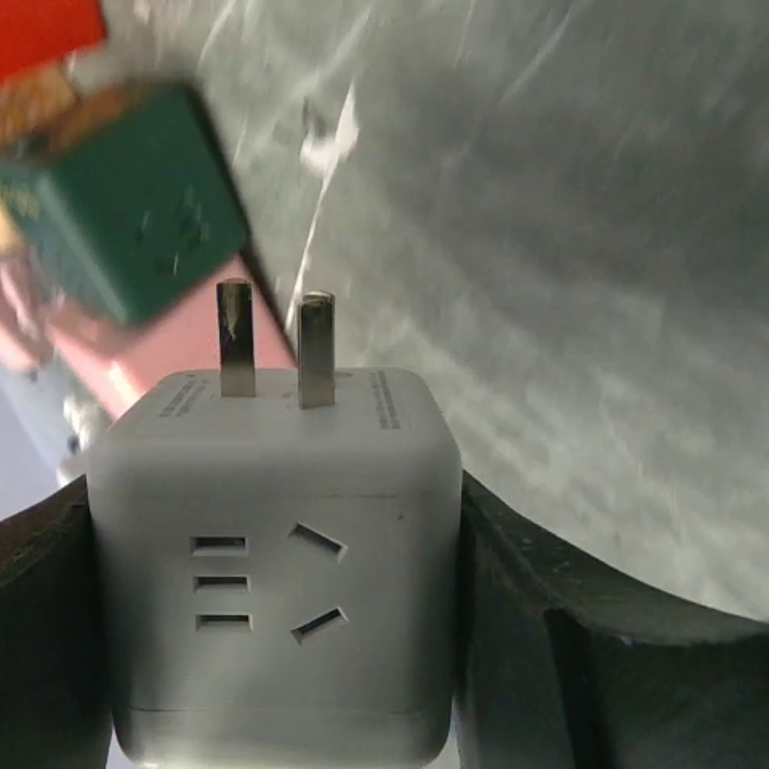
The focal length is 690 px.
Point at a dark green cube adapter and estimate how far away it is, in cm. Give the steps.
Location: (112, 185)
Edge pixels: (74, 108), (184, 294)
Size in the image = sqrt((184 - 74)**2 + (294 - 108)**2) = 216 px
True size ~ 6.6 cm
Distance from the camera = focal length * true size / size in the image = 690 * 6.6 / 216 = 21.1 cm
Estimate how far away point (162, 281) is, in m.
0.220
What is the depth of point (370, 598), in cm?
10.2
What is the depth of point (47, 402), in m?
0.601
